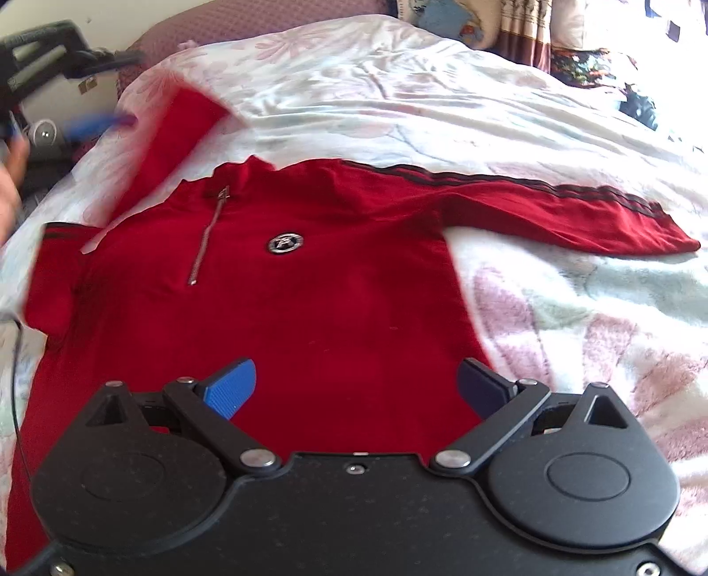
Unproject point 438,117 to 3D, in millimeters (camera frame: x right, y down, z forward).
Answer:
(154, -302, 530)

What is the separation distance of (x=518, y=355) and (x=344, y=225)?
0.692ft

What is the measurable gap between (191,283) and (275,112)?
55.4 cm

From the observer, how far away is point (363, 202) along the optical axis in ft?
1.129

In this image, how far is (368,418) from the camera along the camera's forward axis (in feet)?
0.579

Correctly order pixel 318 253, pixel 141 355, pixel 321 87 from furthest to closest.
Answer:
pixel 321 87
pixel 318 253
pixel 141 355

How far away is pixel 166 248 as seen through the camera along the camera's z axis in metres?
0.331

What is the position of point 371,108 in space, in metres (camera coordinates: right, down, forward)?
(0.033, -0.334, 0.565)

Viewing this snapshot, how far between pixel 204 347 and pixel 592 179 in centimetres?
49.9

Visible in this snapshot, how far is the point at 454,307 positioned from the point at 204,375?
18.4 cm

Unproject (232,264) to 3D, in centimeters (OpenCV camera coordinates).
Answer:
(-12.0, -1.7, 30.3)

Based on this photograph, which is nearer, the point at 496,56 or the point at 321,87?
the point at 321,87

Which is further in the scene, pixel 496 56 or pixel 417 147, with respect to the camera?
pixel 496 56

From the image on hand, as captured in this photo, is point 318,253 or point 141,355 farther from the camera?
point 318,253

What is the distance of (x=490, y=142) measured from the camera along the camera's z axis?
0.448 m

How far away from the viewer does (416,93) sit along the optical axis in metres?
0.668

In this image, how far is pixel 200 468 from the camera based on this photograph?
5.0 cm

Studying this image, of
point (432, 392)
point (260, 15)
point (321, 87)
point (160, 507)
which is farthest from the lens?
point (260, 15)

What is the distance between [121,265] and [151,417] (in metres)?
0.331

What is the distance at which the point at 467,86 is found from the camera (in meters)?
0.699

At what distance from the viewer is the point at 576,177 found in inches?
13.88

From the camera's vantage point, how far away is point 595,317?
0.202 m

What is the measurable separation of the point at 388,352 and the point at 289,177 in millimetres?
280
